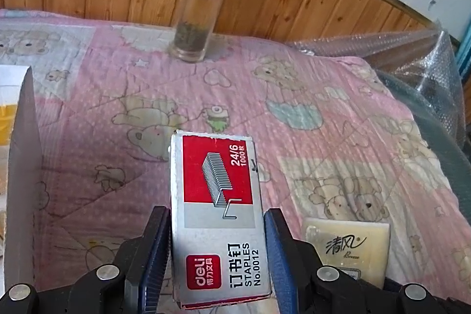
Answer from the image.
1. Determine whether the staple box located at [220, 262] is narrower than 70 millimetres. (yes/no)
Yes
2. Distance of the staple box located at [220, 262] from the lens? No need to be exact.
10 centimetres
